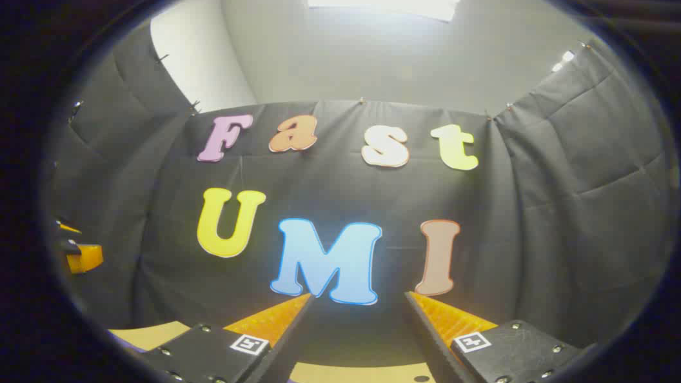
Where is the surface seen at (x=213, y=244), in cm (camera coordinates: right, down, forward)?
(-53.3, 23.8, 71.5)

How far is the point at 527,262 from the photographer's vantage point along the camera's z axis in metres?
0.522

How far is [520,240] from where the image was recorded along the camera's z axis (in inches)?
23.90

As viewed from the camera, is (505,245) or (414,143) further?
(414,143)

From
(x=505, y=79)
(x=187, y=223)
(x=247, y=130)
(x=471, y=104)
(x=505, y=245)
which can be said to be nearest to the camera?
(x=505, y=245)

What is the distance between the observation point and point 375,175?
87.5 centimetres

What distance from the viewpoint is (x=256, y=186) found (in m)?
0.834

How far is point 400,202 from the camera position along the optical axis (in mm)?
807

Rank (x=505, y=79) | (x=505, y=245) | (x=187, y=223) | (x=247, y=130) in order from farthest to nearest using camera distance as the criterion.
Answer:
(x=505, y=79), (x=247, y=130), (x=187, y=223), (x=505, y=245)

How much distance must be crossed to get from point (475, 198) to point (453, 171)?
0.603 feet

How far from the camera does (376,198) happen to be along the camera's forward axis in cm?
81.4

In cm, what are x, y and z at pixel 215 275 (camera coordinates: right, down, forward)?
(-51.6, 37.2, 66.4)

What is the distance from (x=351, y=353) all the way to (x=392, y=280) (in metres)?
0.373

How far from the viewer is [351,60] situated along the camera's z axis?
196.0 cm

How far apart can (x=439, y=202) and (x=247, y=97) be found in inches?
117.40

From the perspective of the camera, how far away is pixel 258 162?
0.895 metres

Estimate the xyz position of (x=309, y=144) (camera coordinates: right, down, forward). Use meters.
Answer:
(-0.146, -0.242, 0.922)

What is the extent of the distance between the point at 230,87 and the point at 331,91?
54.41 inches

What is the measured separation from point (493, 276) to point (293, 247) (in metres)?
0.789

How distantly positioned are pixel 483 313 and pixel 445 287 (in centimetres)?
22.2

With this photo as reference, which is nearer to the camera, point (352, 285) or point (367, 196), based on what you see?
point (352, 285)

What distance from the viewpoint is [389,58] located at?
1.831 metres

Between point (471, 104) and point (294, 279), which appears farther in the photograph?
point (471, 104)
